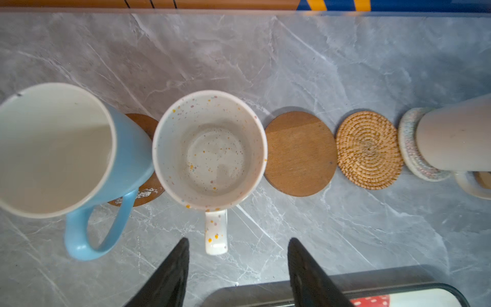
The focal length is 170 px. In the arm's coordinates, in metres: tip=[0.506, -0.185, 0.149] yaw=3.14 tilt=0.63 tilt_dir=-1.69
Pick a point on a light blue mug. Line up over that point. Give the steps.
Light blue mug: at (53, 176)
Going straight down, the gripper lands at: (228, 209)
Error right in the picture ≈ -0.141 m
Error up in the picture ≈ 0.039 m
Picture right, in the arm's axes = (cos(yaw), sin(yaw)) = (cos(3.14), sin(3.14)) = (-1.000, 0.002)
Picture up, in the arm's axes = (-sin(yaw), cos(yaw)) = (-0.002, -1.000)
Move = error right · picture right + error up · picture up = -0.141 · (-1.000, 0.002) + 0.039 · (-0.002, -1.000) = (0.141, -0.039) m
Goal = tip + move = (0.506, -0.185) + (0.141, -0.039) = (0.647, -0.224) m
Distance to move = √(0.141² + (-0.039)²) = 0.146 m
Lined up already (within 0.02 m)? 0.146 ≥ 0.02, so no
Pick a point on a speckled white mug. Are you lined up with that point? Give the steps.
Speckled white mug: at (210, 145)
Going straight down, the gripper lands at: (228, 209)
Error right in the picture ≈ -0.025 m
Error up in the picture ≈ 0.078 m
Picture right, in the arm's axes = (cos(yaw), sin(yaw)) = (cos(3.14), sin(3.14)) = (-1.000, 0.002)
Picture up, in the arm's axes = (-sin(yaw), cos(yaw)) = (-0.002, -1.000)
Move = error right · picture right + error up · picture up = -0.025 · (-1.000, 0.002) + 0.078 · (-0.002, -1.000) = (0.025, -0.078) m
Goal = tip + move = (0.506, -0.185) + (0.025, -0.078) = (0.531, -0.263) m
Distance to move = √(0.025² + (-0.078)²) = 0.082 m
Lined up (within 0.02 m)? 0.082 ≥ 0.02, so no
